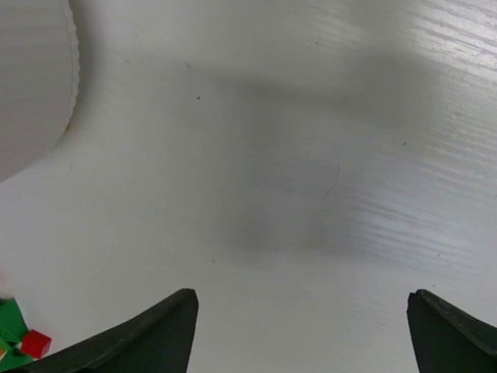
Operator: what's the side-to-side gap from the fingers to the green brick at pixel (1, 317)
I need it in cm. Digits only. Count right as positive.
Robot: -21.1
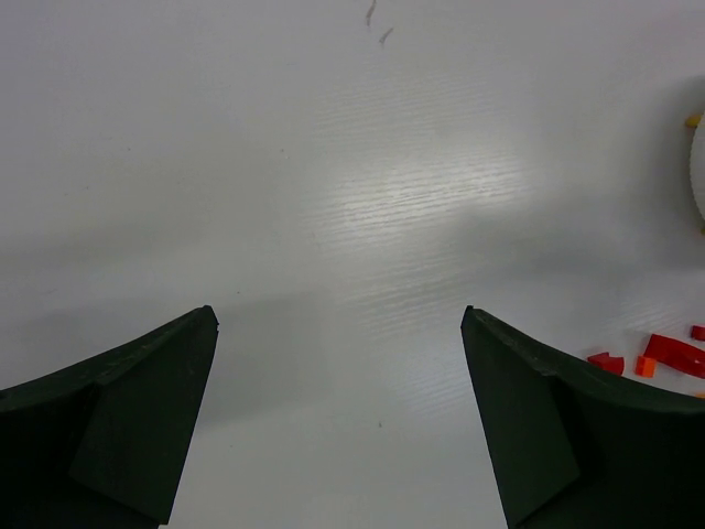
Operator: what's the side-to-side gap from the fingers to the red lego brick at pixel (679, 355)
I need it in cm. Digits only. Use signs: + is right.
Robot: 25.8
